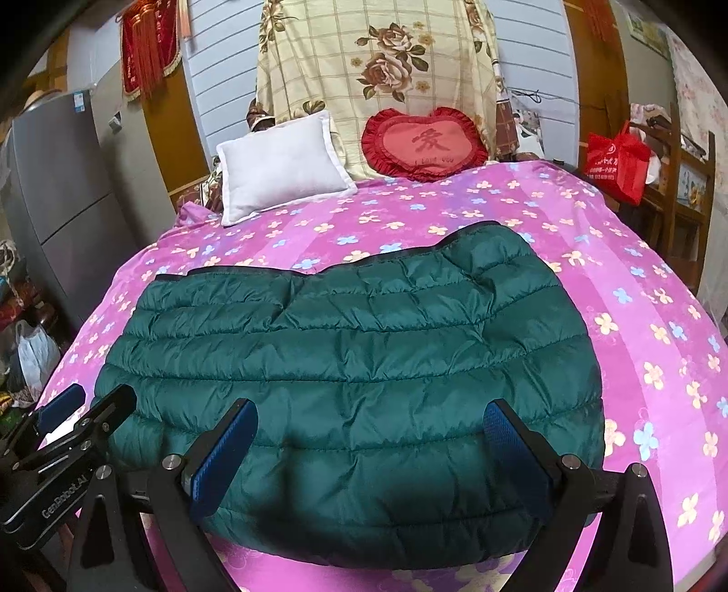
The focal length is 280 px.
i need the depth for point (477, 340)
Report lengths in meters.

0.183 meters.

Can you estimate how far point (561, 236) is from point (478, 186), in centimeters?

36.7 centimeters.

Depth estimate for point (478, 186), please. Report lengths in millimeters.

705 millimeters.

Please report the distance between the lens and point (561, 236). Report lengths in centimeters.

42.5 centimeters.

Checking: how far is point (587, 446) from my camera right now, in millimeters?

112 millimeters.

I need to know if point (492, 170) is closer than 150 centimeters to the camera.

Yes.

